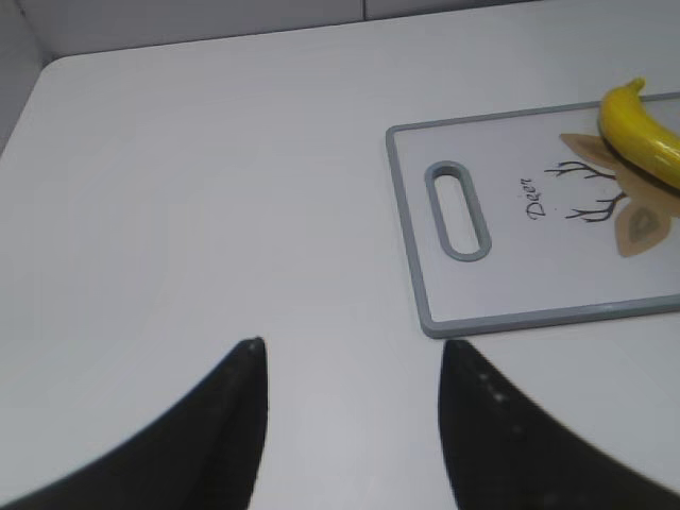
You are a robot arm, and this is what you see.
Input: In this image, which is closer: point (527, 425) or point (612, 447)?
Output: point (527, 425)
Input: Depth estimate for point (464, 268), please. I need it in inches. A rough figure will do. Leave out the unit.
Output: 16
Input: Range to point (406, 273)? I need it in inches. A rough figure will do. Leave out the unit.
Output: 16
